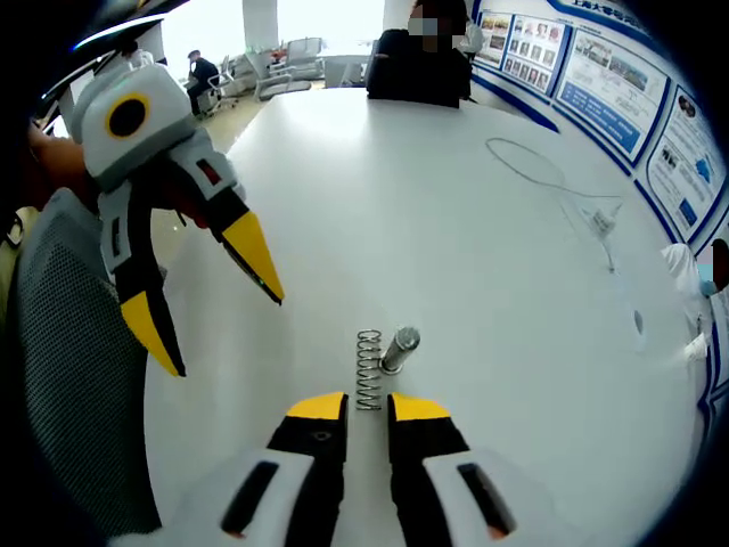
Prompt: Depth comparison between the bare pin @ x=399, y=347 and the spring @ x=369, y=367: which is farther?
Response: spring

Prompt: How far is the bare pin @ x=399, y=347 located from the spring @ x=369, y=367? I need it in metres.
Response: 0.059

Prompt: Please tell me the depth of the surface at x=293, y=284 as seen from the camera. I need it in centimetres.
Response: 17.9

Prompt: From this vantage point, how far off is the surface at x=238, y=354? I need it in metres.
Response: 0.147

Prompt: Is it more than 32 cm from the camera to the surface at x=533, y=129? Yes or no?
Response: Yes

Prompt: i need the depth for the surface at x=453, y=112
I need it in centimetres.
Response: 42.8

